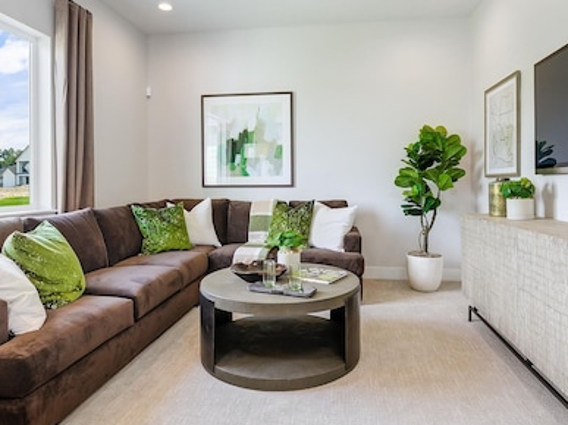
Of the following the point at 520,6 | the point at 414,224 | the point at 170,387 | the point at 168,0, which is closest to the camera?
the point at 170,387

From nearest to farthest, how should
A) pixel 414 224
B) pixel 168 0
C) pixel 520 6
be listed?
pixel 520 6 → pixel 168 0 → pixel 414 224

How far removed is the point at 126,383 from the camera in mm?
2349

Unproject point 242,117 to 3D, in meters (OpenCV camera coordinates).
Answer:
(-0.49, -1.13, 4.82)

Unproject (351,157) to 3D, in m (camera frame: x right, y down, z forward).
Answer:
(0.77, -0.64, 4.70)

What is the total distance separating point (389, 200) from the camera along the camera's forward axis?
4672 mm

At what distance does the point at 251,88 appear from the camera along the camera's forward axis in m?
4.79

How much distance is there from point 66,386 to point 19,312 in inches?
15.7

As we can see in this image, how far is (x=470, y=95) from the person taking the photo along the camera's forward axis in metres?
4.47

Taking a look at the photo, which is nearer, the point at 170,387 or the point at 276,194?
the point at 170,387

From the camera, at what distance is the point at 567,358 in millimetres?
1867

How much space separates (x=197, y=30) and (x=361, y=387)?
4.24 metres

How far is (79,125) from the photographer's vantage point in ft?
11.5

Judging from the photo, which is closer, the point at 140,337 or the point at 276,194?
the point at 140,337

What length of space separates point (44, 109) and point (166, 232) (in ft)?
4.85

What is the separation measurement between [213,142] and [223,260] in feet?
5.39

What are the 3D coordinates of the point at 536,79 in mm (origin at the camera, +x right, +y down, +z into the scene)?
(1759, -932, 2832)

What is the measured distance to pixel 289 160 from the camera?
15.7ft

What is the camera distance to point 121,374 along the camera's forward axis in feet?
8.06

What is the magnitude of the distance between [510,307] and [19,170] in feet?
12.1

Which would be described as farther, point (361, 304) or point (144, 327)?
point (361, 304)

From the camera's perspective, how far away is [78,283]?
2488mm

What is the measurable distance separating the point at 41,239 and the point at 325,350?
181 centimetres
